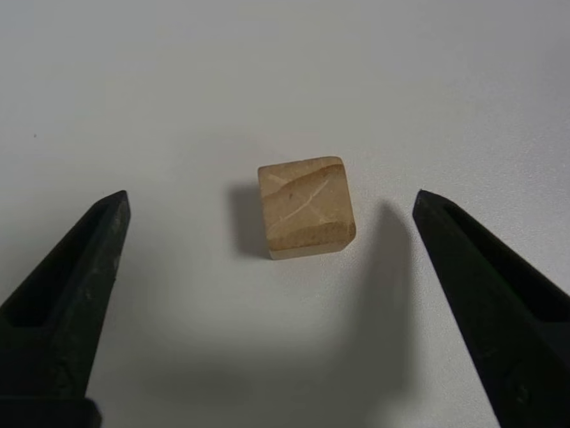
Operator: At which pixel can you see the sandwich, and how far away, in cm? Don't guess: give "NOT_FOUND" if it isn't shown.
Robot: NOT_FOUND
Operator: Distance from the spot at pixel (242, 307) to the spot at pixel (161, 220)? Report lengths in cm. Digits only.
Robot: 4.3
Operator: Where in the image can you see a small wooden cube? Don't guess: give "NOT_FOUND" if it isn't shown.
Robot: (306, 207)
